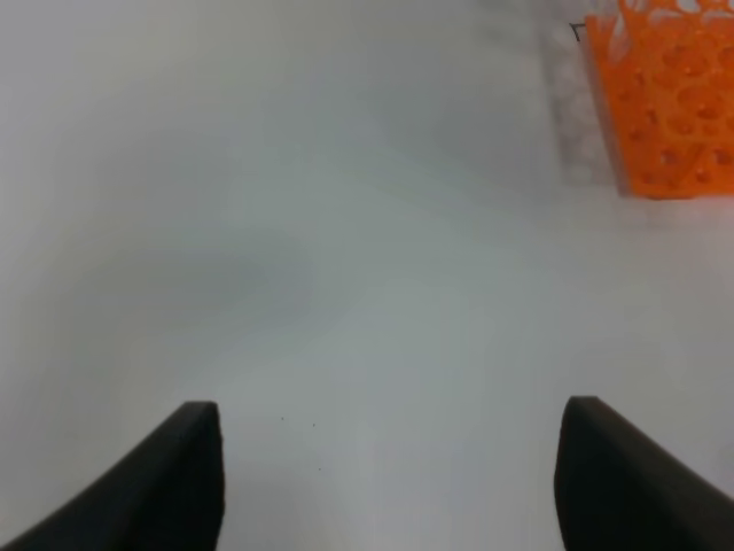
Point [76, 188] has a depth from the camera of 0.423 m.
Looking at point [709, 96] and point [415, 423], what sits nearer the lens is point [415, 423].
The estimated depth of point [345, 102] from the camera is 0.474 m.
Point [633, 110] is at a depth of 0.450 m.
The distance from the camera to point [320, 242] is 0.412 m.
